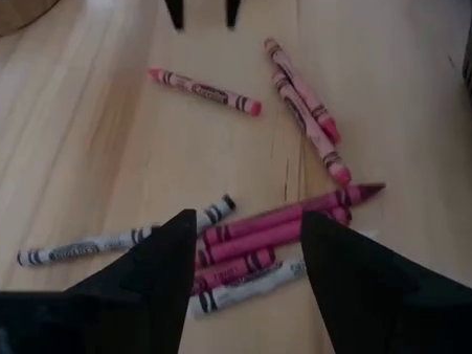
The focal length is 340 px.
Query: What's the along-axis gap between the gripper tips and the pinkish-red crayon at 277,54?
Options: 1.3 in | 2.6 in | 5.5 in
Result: 5.5 in
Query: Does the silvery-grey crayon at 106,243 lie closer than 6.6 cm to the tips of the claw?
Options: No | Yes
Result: No
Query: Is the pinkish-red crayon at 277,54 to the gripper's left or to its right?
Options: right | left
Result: right
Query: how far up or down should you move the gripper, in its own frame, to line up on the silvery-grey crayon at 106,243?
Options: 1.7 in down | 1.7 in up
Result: 1.7 in down
